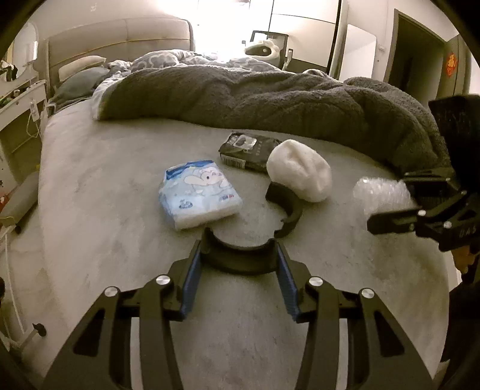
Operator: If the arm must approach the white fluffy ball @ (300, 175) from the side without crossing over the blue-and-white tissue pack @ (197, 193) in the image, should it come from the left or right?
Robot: Right
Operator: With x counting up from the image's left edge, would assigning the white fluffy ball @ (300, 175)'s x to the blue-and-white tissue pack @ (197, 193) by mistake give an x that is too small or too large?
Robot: Too large
